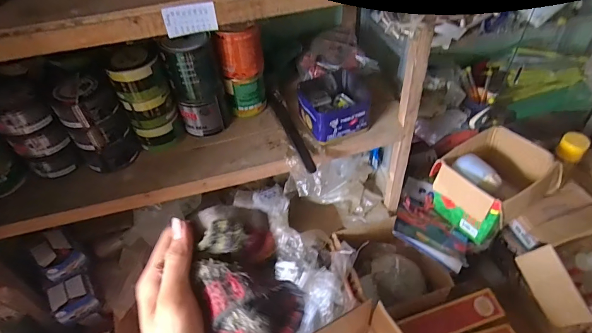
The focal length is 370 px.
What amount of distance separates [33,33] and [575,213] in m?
1.346

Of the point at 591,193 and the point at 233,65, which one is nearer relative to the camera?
the point at 233,65

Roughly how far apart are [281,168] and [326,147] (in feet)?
0.363

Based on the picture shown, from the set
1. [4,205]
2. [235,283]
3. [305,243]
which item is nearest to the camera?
[235,283]

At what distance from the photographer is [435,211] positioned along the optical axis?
3.628ft

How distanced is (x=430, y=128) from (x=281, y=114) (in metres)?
0.435

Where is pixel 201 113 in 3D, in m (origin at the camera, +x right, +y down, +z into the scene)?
(-0.211, -0.119, 0.812)

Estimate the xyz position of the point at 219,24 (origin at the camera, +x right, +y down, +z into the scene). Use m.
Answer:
(-0.116, -0.215, 0.555)

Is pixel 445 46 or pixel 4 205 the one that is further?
pixel 445 46

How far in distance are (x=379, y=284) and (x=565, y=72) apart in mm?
911

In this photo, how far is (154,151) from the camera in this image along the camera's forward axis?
0.838 m

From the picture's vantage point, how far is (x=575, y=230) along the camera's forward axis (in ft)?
3.250

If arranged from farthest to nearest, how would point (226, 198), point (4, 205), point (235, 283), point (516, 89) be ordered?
point (516, 89), point (226, 198), point (4, 205), point (235, 283)

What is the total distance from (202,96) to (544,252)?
0.932 metres

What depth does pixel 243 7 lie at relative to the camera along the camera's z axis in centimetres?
55.6

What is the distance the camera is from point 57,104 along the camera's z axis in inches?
27.89

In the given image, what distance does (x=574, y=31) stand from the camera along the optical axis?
136.3cm

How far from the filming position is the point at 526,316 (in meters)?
1.076

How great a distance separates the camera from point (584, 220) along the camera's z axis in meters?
1.020

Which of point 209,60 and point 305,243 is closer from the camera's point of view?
point 209,60

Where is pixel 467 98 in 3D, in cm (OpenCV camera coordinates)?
(50.3, -19.9, 107.2)

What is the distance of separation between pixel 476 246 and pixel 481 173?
233mm

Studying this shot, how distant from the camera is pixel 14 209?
0.768m
